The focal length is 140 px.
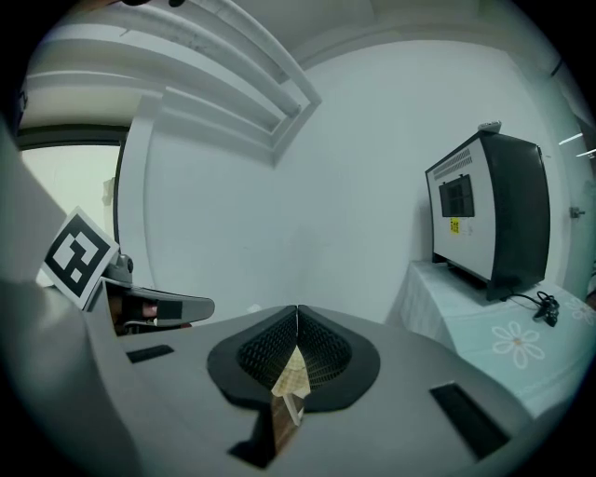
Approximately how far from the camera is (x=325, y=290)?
1039 mm

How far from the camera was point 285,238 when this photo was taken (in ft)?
3.88

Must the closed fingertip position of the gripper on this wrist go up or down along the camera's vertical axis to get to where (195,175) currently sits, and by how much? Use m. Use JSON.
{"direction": "up", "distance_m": 0.388}

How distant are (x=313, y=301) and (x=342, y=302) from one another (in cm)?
24.6

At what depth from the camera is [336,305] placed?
3.278ft

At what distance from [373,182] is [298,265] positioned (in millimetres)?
832

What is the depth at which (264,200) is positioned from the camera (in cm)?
104.4

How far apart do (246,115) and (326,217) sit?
3.494 feet

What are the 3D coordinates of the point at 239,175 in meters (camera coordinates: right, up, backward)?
(-0.385, 0.423, -0.868)

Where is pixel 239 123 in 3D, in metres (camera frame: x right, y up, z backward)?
(-0.438, 0.883, -0.859)

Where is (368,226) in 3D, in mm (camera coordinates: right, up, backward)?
(455, 71, -833)

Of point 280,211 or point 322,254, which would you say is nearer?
point 322,254

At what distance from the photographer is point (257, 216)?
0.98 m

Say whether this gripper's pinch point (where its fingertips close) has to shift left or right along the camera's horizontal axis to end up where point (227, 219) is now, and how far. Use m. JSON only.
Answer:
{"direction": "left", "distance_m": 0.404}

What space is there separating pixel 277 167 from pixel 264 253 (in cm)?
75.4

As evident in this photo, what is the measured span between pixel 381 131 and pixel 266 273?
1254 millimetres

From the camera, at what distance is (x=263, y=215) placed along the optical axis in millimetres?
1027

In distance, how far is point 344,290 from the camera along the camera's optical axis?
3.153ft

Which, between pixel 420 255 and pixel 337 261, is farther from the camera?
pixel 337 261

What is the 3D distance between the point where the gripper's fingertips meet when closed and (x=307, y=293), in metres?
1.10

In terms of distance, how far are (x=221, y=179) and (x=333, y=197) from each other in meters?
0.74

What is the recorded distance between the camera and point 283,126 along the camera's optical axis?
1.07 metres

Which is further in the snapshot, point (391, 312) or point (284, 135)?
point (284, 135)

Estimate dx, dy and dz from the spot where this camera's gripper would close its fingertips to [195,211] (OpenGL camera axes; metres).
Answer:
(-0.516, 0.192, -0.519)

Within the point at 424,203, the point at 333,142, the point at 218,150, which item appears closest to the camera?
the point at 424,203

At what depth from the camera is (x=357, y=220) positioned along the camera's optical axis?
86.6cm

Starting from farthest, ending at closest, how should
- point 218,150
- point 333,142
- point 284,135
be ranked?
point 284,135 > point 333,142 > point 218,150
